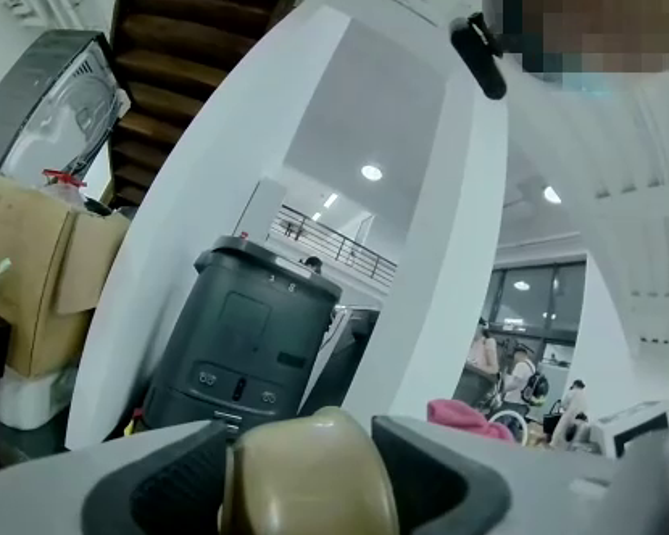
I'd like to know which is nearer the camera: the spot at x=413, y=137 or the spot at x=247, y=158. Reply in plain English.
The spot at x=247, y=158 is nearer the lens.
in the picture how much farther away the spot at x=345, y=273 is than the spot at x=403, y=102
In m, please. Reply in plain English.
1.83 meters, approximately.
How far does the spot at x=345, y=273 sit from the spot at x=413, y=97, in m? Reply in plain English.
Close to 3.93 meters.
